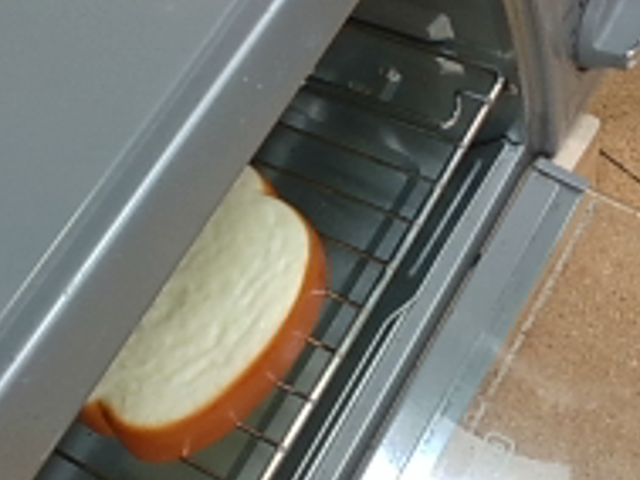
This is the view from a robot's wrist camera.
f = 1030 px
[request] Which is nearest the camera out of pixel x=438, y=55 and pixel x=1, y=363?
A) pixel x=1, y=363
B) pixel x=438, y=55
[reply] A)
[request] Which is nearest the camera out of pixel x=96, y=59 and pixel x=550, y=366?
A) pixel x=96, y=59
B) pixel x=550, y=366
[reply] A)
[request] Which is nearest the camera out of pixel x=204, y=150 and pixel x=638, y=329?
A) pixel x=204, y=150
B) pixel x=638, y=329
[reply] A)
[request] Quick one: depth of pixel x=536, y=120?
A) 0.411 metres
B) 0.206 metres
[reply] A)
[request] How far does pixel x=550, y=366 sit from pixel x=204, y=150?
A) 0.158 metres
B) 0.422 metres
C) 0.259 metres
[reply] C)
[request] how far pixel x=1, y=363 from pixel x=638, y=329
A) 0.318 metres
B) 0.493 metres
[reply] A)
